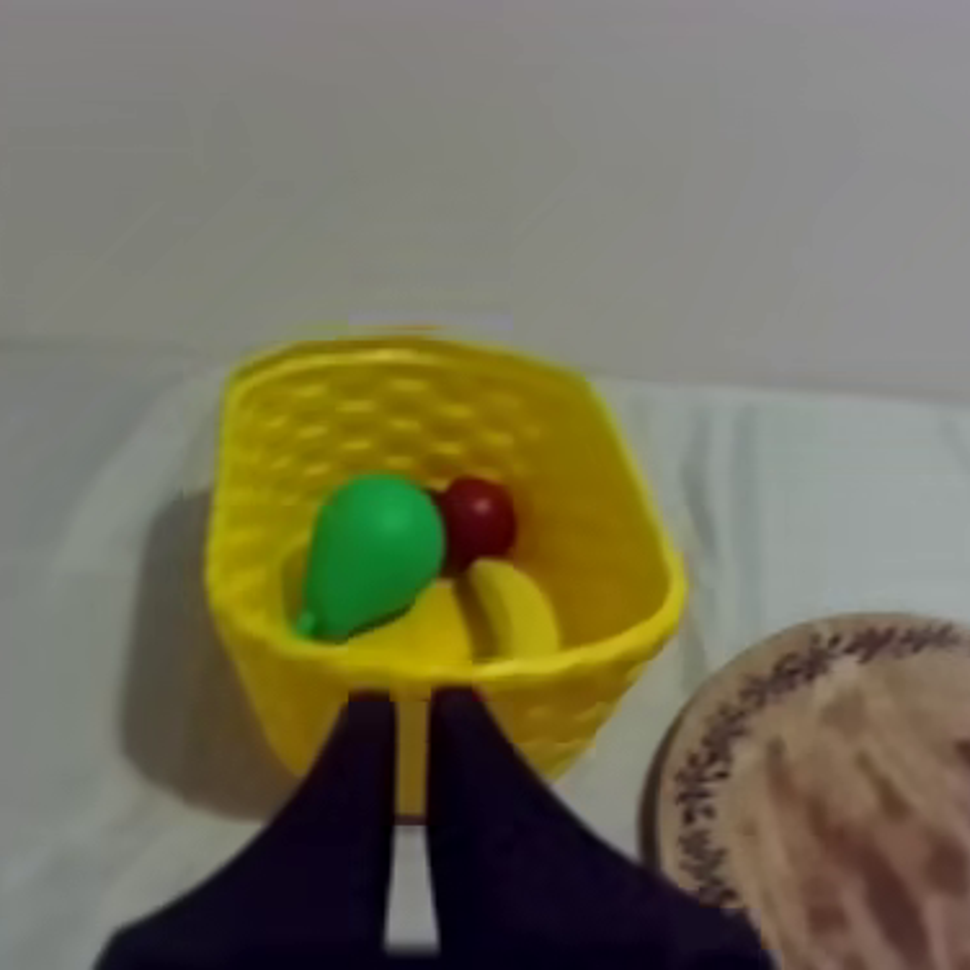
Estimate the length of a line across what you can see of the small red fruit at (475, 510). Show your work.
Real span ≈ 4.2 cm
Edge pixels: (469, 478), (484, 554)
Apparent span = √((484 - 469)² + (554 - 478)²) = 77 px
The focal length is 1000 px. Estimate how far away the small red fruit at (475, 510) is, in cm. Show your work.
Distance = focal length × real span / apparent span = 1000 × 4.2 / 77 = 54.5 cm
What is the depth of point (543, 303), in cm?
72.4
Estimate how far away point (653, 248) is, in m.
0.69
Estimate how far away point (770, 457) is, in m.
0.66
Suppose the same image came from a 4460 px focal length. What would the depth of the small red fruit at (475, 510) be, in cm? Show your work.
Distance = focal length × real span / apparent span = 4460 × 4.2 / 77 = 243.3 cm
